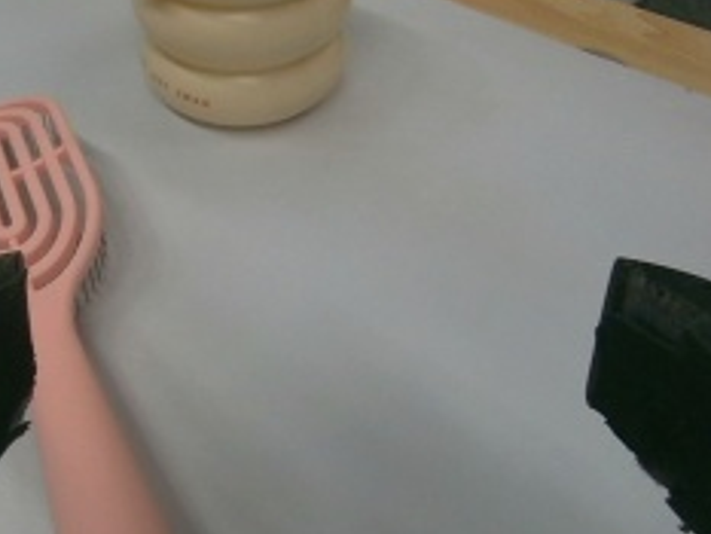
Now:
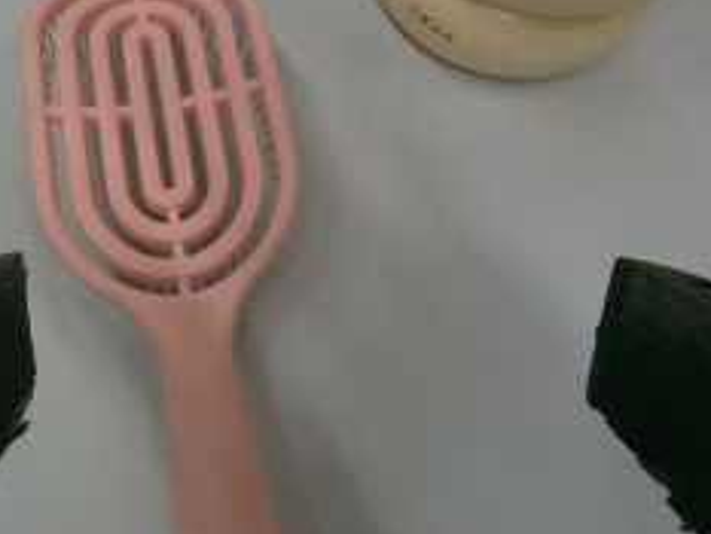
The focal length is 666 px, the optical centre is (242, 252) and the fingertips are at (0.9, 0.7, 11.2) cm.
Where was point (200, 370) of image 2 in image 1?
[53, 347]
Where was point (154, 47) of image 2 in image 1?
out of view
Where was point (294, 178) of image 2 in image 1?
[98, 200]
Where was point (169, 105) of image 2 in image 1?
[2, 177]
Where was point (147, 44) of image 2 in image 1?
out of view
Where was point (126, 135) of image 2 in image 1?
out of view
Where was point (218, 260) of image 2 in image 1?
[50, 263]
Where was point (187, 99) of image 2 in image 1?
[15, 171]
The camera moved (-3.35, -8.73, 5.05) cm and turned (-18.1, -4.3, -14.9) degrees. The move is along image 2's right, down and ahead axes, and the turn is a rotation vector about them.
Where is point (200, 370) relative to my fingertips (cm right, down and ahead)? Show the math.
Match in image 1: (53, 347)
Lens distortion: small
With the camera's turn undone = (53, 347) rotated by (18.1, 4.3, 14.9) degrees = (113, 92)
Disparity in y = 92 - 370 = -278 px
Pixels from centre = 92 - 252 = -160 px
Depth = (focal length * move down - pixels from centre * move ahead) / disparity = (666 * (-8.73) - (-160) * 5.05) / (-278) = (-5814.18 - (-808)) / (-278) = -5006.18 / (-278) = 18.0 cm
Right of the camera = (x - centre x) * depth / focal length = (200 - 242) * 18.0 / 666 = -1.1 cm
Down from the camera = (y - centre y) * depth / focal length = (370 - 252) * 18.0 / 666 = 3.2 cm
From the fingertips = (right, down, depth) - fingertips = (-1.1, 3.2, 18.0) - (0.9, 0.7, 11.2) = (-2.0, 2.5, 6.8) cm
Between the fingers? no
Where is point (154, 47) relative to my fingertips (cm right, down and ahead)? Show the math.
Match in image 1: out of view, so can't triangulate
Depth by eye ~ 19.8 cm
Right of the camera = (x - centre x) * depth / focal length = (154 - 242) * 19.8 / 666 = -2.6 cm
Down from the camera = (y - centre y) * depth / focal length = (47 - 252) * 19.8 / 666 = -6.1 cm
From the fingertips = (right, down, depth) - fingertips = (-2.6, -6.1, 19.8) - (0.9, 0.7, 11.2) = (-3.5, -6.8, 8.6) cm
Between the fingers? no
